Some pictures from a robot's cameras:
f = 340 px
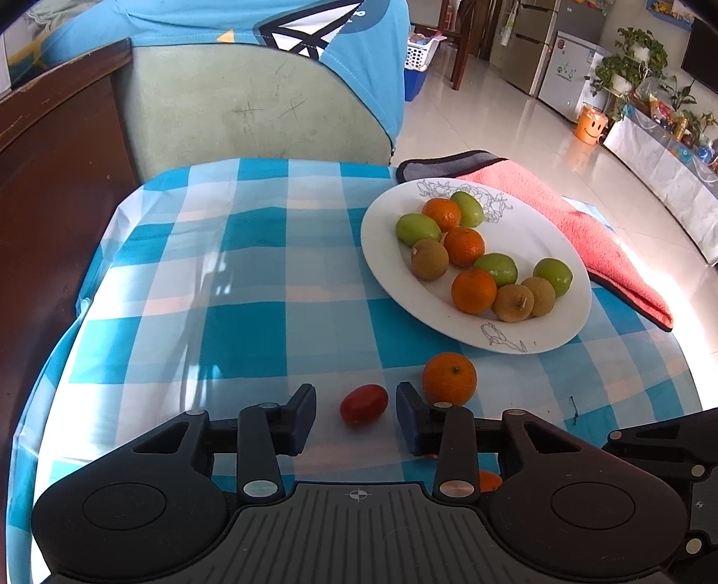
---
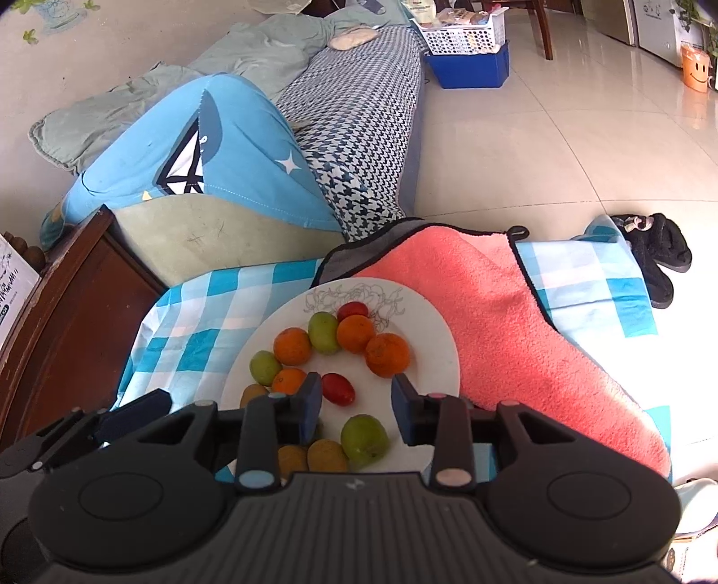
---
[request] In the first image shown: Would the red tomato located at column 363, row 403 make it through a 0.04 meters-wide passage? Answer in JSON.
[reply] {"value": true}
